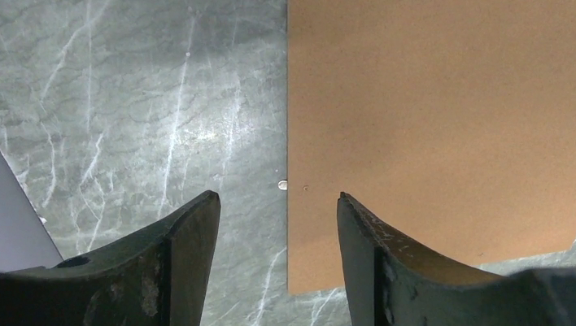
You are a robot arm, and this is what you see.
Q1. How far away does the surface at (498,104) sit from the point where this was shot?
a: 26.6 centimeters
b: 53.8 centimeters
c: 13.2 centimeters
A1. a

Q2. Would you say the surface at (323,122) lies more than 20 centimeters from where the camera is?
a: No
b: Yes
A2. b

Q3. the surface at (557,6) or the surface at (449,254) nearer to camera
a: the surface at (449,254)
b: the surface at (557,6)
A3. b

